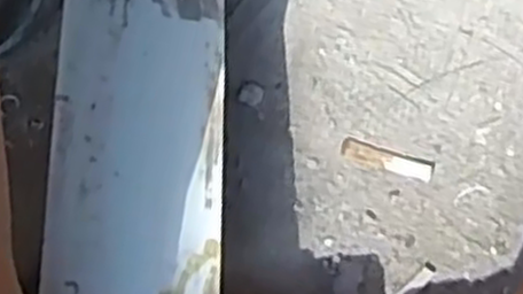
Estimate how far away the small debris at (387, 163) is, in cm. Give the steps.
Opposite edges: (340, 147), (432, 175)
Actual size ≈ 5.9 cm
Apparent size = √((432 − 340)² + (175 − 147)²) = 96 px
Focal length ≈ 900 px
Depth = focal length × actual size / apparent size = 900 × 5.9 / 96 = 55.3 cm
